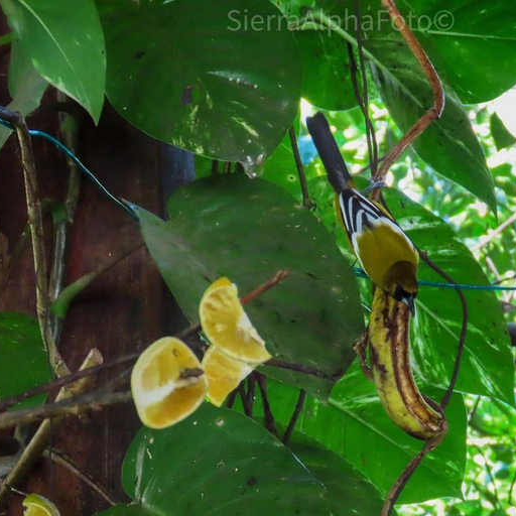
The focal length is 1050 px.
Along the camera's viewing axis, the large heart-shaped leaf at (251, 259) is 92.1 cm out.
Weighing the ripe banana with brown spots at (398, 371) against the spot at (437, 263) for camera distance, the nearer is the ripe banana with brown spots at (398, 371).
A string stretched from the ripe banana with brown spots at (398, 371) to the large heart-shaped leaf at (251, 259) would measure 17.1 cm.
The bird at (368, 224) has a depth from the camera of 97.0 cm.
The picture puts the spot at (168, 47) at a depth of 96.3 cm.
